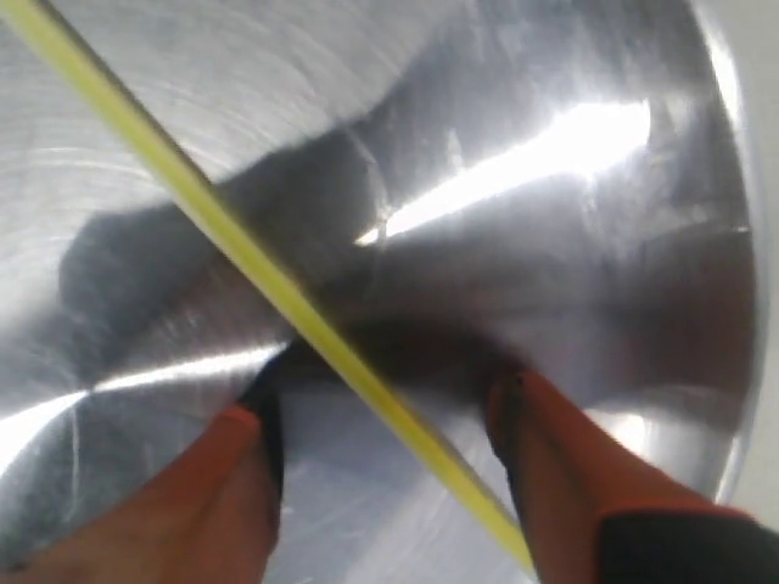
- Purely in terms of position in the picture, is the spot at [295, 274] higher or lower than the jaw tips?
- Higher.
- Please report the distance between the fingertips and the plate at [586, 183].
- 0.061 metres.
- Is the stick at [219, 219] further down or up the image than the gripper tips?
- Up.
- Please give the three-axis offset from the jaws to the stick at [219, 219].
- Left 0.032 metres, then up 0.043 metres, then forward 0.005 metres.
